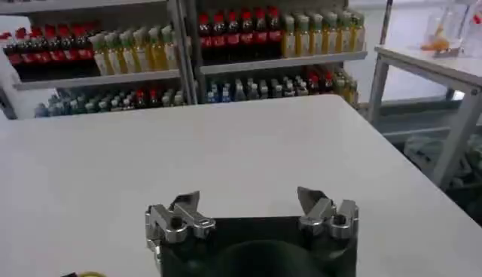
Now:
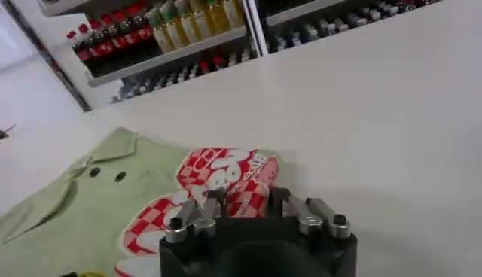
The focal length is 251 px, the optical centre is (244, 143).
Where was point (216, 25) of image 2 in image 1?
[156, 62]
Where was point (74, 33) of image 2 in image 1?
[9, 35]
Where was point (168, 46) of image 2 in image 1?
[107, 70]
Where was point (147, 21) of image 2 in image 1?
[90, 43]
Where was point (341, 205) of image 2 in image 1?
[123, 227]
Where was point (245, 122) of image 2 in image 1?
[109, 160]
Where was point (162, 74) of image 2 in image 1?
[98, 91]
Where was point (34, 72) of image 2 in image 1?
out of view
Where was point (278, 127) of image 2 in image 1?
[127, 169]
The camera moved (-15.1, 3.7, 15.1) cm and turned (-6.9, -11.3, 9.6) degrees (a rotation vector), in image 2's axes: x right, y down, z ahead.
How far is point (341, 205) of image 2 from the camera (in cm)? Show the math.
Same point in image 1: (123, 227)
Lens distortion: small
Without the rotation = (123, 227) rotated by (6.9, 11.3, -9.6) degrees = (194, 203)
Parallax in x = 194 - 341 = -147 px
Pixels from centre = 194 - 244 = -50 px
Depth = (focal length * move right - pixels from centre * move ahead) / parallax = (251 * (-15.1) - (-50) * 15.1) / (-147) = (-3790.1 - (-755)) / (-147) = -3035.1 / (-147) = 20.6 cm
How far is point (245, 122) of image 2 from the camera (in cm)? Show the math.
Same point in image 1: (109, 160)
Lens distortion: small
Without the rotation = (109, 160) rotated by (6.9, 11.3, -9.6) degrees = (170, 146)
Parallax in x = 170 - 245 = -75 px
Pixels from centre = 170 - 244 = -74 px
Depth = (focal length * move right - pixels from centre * move ahead) / parallax = (251 * (-15.1) - (-74) * 15.1) / (-75) = (-3790.1 - (-1117.4)) / (-75) = -2672.7 / (-75) = 35.6 cm
